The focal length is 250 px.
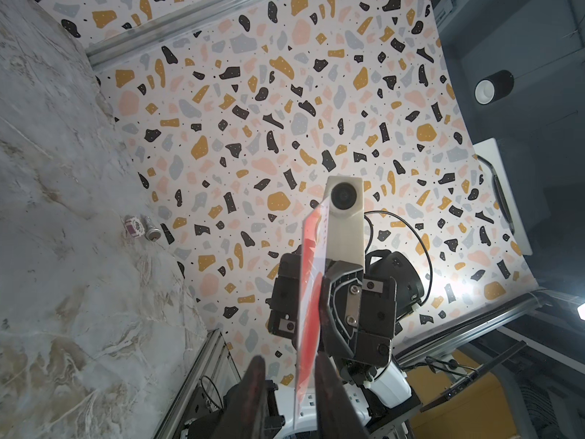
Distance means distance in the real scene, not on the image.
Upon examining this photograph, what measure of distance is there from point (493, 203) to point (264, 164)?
0.71 meters

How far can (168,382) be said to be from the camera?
0.39 metres

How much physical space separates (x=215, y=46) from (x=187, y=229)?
472 millimetres

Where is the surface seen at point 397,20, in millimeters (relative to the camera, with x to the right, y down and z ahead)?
(308, -542, 748)

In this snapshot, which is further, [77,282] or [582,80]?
[582,80]

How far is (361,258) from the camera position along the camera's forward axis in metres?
0.21

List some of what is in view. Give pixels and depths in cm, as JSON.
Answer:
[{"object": "poker chip", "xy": [134, 227], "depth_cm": 46.2}, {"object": "card", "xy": [310, 296], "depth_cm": 11.2}]

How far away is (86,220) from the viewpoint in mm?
365

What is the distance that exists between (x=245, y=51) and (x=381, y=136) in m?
0.45

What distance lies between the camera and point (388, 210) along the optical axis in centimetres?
74.6

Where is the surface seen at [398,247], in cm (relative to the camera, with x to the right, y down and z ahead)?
(31.8, 8.0, 74.1)

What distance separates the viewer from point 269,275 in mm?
712

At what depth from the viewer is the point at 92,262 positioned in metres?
0.34

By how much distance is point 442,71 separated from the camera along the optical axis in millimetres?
766

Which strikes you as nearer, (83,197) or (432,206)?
(83,197)

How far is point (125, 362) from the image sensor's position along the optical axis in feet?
1.07

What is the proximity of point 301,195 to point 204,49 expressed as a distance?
44.9cm

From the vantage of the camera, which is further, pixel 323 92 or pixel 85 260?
pixel 323 92
